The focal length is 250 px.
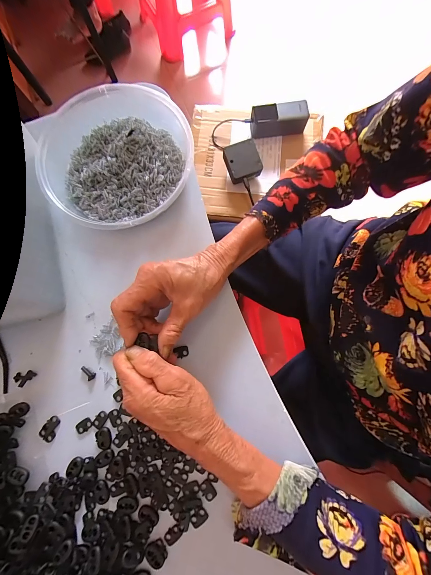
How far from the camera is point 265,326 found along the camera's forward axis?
1.093 m

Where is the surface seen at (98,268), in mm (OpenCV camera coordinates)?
(-150, -25, 320)

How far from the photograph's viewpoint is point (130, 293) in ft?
0.745

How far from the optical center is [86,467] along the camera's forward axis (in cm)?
26.8

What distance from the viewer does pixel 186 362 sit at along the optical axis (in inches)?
11.43

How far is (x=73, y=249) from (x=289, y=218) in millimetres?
275

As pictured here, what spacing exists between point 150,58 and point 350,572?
182.9 cm

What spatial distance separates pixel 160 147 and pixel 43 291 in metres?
0.232

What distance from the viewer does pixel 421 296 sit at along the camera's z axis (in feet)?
0.740

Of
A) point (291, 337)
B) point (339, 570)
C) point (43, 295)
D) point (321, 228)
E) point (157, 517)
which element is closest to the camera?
point (339, 570)

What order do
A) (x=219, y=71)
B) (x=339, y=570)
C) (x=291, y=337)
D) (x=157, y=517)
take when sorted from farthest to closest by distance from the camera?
(x=219, y=71) > (x=291, y=337) > (x=157, y=517) > (x=339, y=570)

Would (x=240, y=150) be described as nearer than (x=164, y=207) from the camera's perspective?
No

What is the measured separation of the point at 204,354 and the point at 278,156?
0.551 m

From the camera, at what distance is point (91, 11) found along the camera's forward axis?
3.527 ft

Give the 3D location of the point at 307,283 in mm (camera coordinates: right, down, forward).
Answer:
(159, -6, 429)

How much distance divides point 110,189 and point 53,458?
12.59 inches

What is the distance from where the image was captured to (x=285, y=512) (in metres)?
0.200

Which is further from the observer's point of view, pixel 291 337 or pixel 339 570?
pixel 291 337

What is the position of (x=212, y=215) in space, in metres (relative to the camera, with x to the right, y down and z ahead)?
(-0.008, -0.171, 0.587)

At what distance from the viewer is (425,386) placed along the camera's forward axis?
0.762ft

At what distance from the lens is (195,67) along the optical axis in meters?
1.358

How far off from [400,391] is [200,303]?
239mm
